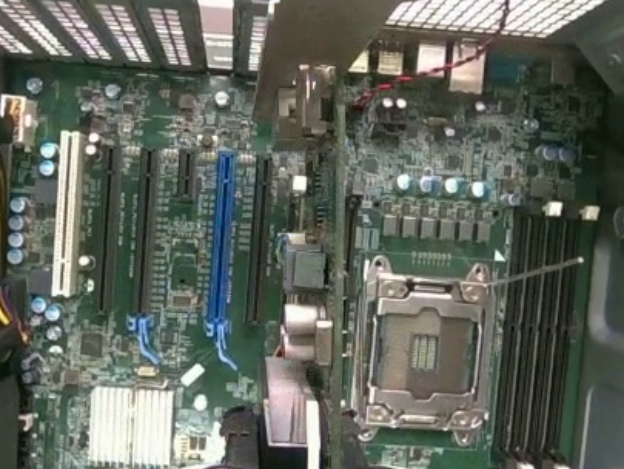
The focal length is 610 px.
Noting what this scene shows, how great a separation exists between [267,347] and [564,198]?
0.182 meters

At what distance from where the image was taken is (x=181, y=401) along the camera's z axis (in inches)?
12.72

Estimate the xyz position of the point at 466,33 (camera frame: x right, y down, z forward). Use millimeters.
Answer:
(74, -97, 304)

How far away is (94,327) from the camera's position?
0.317m

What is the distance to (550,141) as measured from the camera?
13.76 inches

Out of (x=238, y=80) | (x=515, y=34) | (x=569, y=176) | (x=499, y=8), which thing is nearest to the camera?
(x=499, y=8)

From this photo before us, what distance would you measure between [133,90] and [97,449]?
0.194 metres

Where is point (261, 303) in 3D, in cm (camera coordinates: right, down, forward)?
(-2.8, 3.7, 32.6)

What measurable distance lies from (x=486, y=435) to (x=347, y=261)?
0.126 metres

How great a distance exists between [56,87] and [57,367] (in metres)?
0.151

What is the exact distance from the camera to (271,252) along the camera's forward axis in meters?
0.327

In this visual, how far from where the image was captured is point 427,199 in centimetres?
33.9

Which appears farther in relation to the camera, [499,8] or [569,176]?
[569,176]

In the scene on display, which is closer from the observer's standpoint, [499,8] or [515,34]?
[499,8]

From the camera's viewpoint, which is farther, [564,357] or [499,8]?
[564,357]

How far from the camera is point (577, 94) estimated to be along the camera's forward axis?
35.1 cm

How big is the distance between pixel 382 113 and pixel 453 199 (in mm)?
61

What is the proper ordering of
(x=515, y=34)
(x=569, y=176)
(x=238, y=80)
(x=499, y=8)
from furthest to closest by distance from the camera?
(x=569, y=176)
(x=238, y=80)
(x=515, y=34)
(x=499, y=8)

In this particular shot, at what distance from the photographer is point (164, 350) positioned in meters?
0.322

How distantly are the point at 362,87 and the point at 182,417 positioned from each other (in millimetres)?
203

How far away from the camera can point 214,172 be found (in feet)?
1.066

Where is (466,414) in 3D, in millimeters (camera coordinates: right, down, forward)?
(85, 100, 342)

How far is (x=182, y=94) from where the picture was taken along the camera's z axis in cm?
32.4
